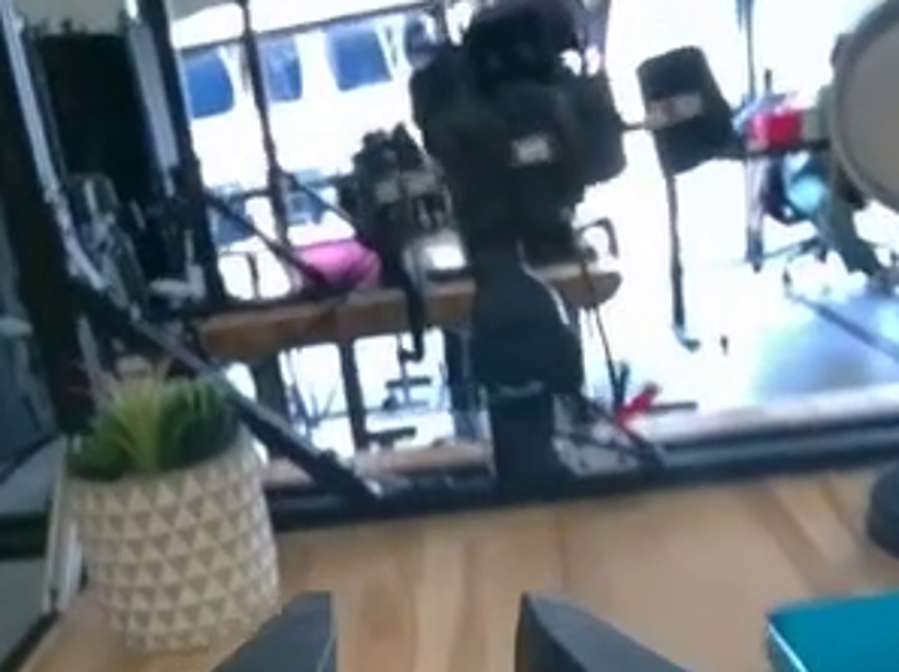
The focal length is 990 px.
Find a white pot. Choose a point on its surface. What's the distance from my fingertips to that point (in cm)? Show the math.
Where the fingertips would meet: pixel (444, 646), depth ≈ 10.9 cm
White pot: pixel (177, 531), depth ≈ 63.2 cm
Ahead = object depth - fingertip depth = 63.2 - 10.9 = 52.3 cm
Right of the fingertips ≈ -12.0 cm
Down from the fingertips ≈ 1.6 cm
Total distance = sqrt(ahead^2 + right^2 + down^2) = sqrt(52.3^2 + (-12.0)^2 + 1.6^2) = 53.7 cm
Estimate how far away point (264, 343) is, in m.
1.88
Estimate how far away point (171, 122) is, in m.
3.16
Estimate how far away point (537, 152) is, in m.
0.50
